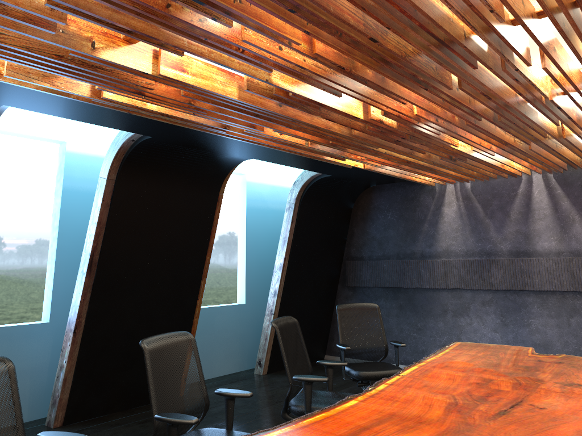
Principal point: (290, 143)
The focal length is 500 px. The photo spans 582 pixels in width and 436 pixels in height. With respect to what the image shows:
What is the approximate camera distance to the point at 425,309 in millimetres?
8035

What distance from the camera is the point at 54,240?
246 inches

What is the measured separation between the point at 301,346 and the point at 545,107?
9.89 ft

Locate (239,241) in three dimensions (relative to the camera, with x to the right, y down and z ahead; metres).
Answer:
(-0.91, 1.73, 8.79)

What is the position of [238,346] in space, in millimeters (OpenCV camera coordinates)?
(-855, 3345, 8193)

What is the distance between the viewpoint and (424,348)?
312 inches

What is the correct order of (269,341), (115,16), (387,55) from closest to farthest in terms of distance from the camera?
(115,16), (387,55), (269,341)

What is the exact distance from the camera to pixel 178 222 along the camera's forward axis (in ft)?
20.7

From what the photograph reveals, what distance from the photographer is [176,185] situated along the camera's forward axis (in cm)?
623

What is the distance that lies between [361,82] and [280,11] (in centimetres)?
112

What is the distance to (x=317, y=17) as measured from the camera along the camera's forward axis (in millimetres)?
2523

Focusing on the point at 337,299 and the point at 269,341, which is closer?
the point at 269,341

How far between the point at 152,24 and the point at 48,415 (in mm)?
5032

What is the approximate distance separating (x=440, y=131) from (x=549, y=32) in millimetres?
1772

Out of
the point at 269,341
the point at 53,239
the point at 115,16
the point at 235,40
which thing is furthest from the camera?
the point at 269,341

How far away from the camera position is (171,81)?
3.39 m

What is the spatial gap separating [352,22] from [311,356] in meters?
7.53

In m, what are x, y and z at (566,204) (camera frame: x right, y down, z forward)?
(3.87, 0.85, 7.00)

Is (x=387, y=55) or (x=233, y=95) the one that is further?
(x=233, y=95)

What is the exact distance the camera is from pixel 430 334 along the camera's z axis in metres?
7.91

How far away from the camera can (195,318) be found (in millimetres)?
6709

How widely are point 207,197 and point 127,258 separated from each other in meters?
1.30

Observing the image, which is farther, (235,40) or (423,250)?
(423,250)
